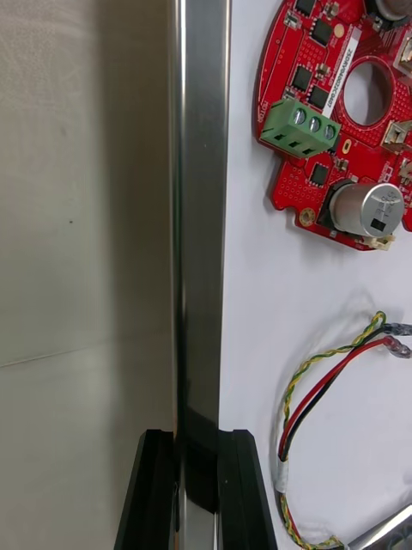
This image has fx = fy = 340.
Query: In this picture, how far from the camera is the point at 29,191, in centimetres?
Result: around 9.5 cm
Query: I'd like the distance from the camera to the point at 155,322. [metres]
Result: around 0.121 m
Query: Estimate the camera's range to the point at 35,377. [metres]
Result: around 0.112 m
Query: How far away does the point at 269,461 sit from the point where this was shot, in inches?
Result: around 6.9 in
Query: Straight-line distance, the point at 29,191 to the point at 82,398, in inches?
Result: around 2.9 in
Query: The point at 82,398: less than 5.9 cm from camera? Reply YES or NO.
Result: NO
